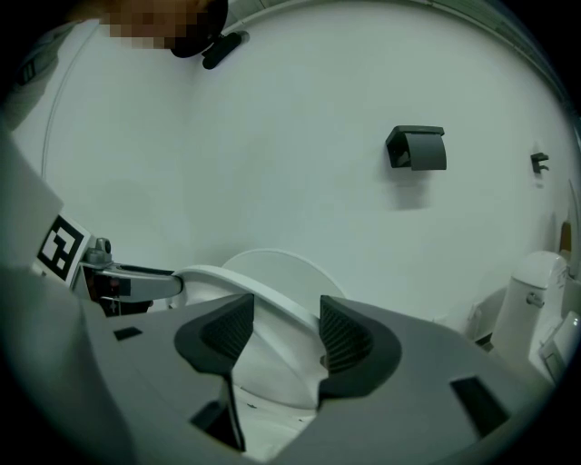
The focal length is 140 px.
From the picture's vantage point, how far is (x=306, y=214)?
0.488 m

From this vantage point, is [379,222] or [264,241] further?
[264,241]

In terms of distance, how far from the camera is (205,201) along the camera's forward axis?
0.647 meters

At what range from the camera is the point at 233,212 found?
592 millimetres

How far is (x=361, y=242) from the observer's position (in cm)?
43.5

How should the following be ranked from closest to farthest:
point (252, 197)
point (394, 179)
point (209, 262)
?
point (394, 179) → point (252, 197) → point (209, 262)

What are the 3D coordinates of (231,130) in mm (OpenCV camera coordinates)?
(-285, -483, 548)

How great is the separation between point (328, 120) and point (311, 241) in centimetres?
45.5

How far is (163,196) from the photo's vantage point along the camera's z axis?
1.955 ft

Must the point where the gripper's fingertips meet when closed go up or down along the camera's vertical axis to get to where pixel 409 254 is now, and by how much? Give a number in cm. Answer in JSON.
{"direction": "down", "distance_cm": 3.5}

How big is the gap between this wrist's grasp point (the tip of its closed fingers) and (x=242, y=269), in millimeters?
173

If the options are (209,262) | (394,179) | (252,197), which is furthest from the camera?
(209,262)

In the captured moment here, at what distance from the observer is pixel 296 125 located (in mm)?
453

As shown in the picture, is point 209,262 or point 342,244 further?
point 209,262

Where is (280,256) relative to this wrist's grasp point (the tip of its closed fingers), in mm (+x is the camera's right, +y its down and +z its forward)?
(-8, -7, 123)

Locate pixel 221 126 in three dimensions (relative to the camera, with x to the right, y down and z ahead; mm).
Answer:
(-356, -535, 566)

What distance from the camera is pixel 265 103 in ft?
1.565

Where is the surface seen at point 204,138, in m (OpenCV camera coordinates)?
(-0.477, -0.512, 0.611)

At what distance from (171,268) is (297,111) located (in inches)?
38.72

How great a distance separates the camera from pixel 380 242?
413 mm

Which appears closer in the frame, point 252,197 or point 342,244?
point 342,244

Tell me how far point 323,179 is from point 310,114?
26.8cm

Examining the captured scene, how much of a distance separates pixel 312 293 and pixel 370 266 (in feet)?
1.110

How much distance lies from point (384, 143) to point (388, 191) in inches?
6.71

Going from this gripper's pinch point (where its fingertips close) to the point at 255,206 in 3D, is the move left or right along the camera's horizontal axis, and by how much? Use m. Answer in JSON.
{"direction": "left", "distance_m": 0.134}

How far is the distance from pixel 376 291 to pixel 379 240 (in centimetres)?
19.3

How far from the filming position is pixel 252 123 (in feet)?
1.668
